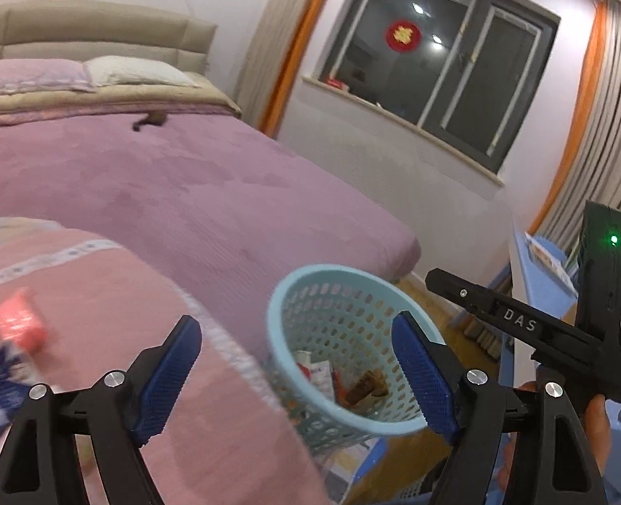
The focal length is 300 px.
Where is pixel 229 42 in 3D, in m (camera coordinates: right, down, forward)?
(-0.688, -1.824, 2.027)

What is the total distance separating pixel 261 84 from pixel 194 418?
8.202ft

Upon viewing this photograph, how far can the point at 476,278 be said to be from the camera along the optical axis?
1709 mm

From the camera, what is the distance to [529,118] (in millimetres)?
1280

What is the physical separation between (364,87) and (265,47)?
0.929 metres

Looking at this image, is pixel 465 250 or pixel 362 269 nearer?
pixel 362 269

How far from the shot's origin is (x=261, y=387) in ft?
0.757

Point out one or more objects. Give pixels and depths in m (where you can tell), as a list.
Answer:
- brown paper scrap (367,387): 0.467 m
- pink quilt (115,355): 0.187 m
- small pink packet (16,319)

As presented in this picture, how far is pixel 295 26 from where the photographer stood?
1.804 m

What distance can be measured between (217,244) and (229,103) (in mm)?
1399

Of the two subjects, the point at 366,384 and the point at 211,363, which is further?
the point at 366,384

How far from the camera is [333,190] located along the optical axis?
4.100ft

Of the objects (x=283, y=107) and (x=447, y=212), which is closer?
(x=447, y=212)

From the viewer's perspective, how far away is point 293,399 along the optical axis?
0.310 m

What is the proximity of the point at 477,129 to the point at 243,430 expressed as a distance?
1.992 m

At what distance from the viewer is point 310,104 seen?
2089 millimetres

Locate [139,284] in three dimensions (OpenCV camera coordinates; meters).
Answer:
(-0.163, 0.032, 0.249)

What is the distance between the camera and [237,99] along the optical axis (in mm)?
2354
